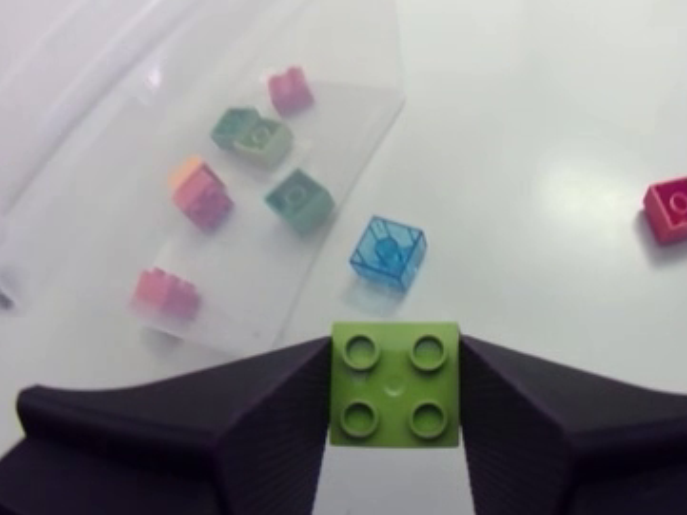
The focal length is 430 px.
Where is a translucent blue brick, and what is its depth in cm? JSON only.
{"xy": [387, 249], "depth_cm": 24.0}
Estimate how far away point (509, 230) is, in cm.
25.1
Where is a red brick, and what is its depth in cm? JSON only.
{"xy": [676, 209], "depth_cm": 21.2}
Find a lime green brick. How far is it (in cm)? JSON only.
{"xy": [396, 381], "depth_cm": 9.9}
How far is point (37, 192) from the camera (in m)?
0.41
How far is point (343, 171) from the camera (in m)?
0.27
